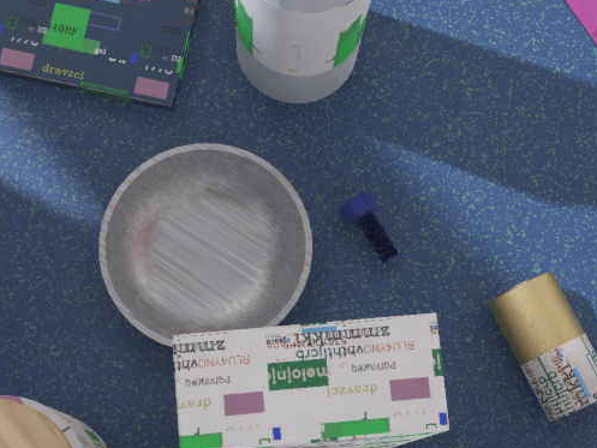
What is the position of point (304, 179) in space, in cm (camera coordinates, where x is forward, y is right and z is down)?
(58.8, 0.3, -2.1)

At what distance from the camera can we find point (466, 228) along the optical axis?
586mm

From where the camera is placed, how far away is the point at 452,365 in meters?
0.57

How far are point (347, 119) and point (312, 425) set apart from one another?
233 mm

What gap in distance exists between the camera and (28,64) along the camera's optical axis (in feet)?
1.91

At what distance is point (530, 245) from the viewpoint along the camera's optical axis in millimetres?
585

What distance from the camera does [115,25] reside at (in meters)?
0.59

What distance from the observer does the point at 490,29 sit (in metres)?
0.61

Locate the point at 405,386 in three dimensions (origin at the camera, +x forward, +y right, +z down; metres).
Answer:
(0.399, 0.035, 0.053)

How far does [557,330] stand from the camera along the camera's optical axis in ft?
1.78

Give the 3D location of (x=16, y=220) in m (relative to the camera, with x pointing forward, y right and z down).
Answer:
(0.578, -0.134, -0.002)

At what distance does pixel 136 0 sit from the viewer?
23.32 inches

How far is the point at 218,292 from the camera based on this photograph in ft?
1.87

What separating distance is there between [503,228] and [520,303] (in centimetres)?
5.2
